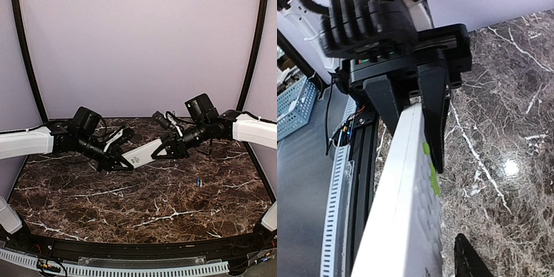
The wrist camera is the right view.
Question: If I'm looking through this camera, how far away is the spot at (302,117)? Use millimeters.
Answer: 664 mm

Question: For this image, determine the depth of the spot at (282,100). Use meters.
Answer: 0.805 m

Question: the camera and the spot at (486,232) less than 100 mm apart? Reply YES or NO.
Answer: NO

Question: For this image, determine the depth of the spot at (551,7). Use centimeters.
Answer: 52.9 cm

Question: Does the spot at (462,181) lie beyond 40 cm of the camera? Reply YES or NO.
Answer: NO

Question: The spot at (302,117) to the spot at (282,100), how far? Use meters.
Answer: 0.258 m

